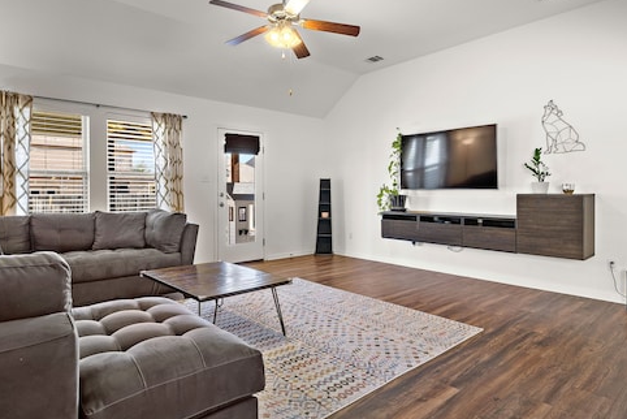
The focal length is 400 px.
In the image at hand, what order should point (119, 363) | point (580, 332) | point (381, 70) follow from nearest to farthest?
point (119, 363) → point (580, 332) → point (381, 70)

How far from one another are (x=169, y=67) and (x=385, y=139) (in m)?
3.26

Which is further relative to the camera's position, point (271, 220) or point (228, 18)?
point (271, 220)

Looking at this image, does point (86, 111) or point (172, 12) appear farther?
point (86, 111)

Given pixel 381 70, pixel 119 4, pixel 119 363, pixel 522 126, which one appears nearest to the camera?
pixel 119 363

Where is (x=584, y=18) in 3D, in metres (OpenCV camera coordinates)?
(2.81, -1.99, 4.18)

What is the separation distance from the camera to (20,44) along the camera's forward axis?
3979mm

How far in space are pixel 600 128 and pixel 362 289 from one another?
9.68ft

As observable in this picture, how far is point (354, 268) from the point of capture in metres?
5.70

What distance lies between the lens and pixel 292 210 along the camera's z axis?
6799mm

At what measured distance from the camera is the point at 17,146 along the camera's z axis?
169 inches

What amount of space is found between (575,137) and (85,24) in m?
5.24

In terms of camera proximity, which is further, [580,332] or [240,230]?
[240,230]

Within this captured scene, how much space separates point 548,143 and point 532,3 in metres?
1.47

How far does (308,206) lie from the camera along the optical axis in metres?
7.04

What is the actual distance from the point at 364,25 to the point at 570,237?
121 inches

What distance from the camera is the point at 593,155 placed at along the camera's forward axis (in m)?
4.17

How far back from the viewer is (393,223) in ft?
18.2

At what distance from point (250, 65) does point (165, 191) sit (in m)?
2.06

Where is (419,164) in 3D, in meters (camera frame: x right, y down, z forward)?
(1.45, -0.62, 5.52)

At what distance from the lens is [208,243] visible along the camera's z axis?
5767 millimetres

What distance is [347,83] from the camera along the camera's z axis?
259 inches

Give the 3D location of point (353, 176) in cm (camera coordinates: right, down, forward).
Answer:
(66, -56, 670)
